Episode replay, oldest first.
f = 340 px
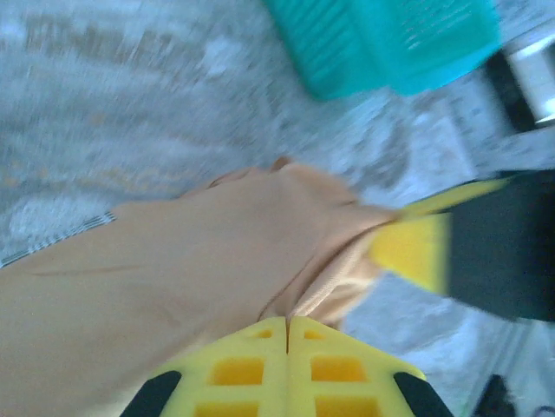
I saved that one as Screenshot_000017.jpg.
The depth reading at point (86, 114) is 21.8 cm.
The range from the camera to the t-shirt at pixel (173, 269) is 21.6 cm.
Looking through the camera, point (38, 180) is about 19.7 cm away.
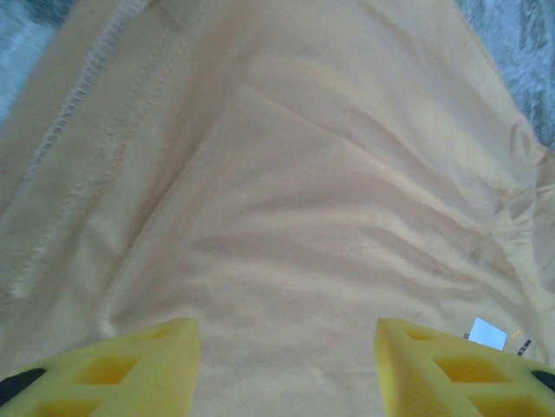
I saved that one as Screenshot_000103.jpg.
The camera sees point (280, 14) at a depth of 14.8 cm.
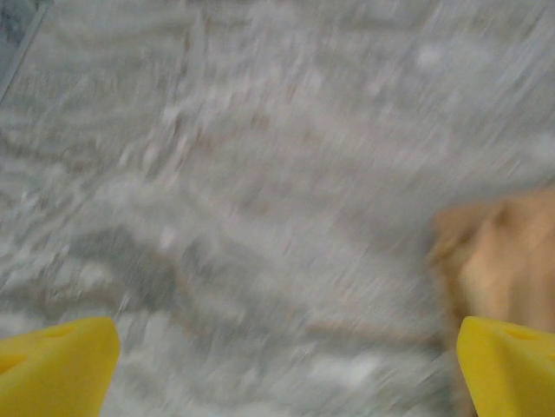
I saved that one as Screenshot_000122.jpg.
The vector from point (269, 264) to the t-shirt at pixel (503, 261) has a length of 13.1 cm.
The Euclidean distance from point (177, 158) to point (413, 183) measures 16.6 cm.
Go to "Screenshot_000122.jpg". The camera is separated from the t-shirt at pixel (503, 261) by 18.3 cm.
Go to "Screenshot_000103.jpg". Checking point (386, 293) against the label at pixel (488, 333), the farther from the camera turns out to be the label at pixel (488, 333).
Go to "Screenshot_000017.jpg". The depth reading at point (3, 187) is 18.7 cm.
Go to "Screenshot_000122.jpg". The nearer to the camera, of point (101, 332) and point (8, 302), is point (101, 332).
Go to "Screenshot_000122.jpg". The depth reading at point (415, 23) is 27.9 cm.
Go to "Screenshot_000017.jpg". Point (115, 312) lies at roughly 19.8 cm from the camera.
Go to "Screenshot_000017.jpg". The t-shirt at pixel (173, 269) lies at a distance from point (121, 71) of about 14.2 cm.
